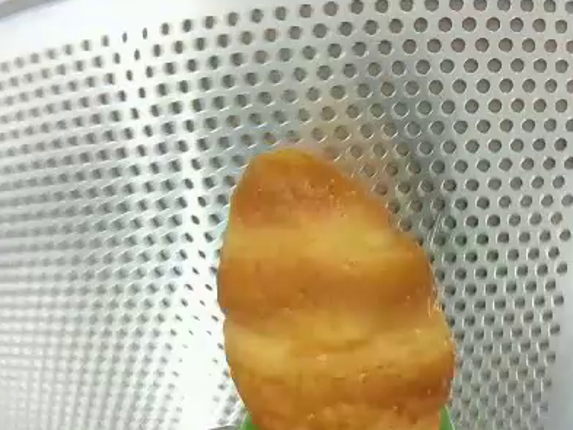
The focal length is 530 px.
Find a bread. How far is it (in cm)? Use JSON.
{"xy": [334, 311], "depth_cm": 9.9}
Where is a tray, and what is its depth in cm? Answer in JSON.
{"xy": [535, 107], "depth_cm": 17.3}
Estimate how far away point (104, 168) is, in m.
0.186
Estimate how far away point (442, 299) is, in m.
0.202
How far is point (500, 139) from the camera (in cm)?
17.7
